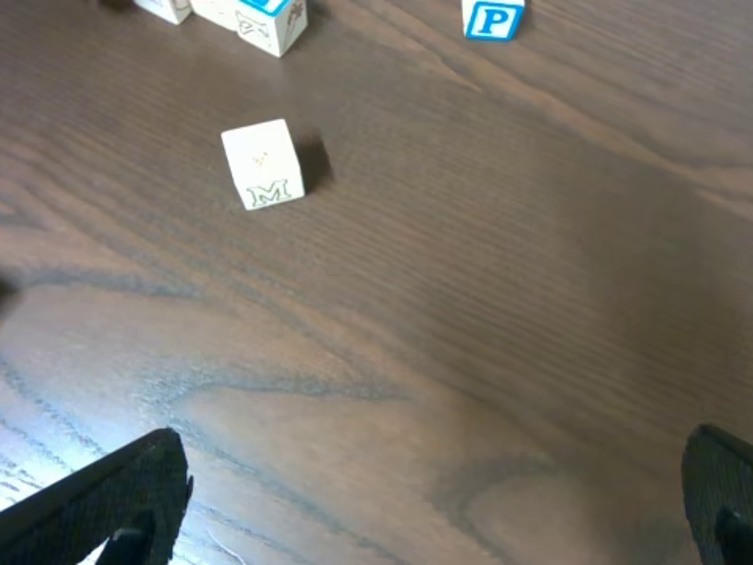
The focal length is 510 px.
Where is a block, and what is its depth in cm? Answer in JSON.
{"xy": [259, 146], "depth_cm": 23.9}
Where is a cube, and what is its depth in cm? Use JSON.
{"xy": [280, 22], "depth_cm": 26.8}
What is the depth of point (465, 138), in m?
0.290
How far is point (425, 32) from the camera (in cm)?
30.8
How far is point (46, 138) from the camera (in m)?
0.254
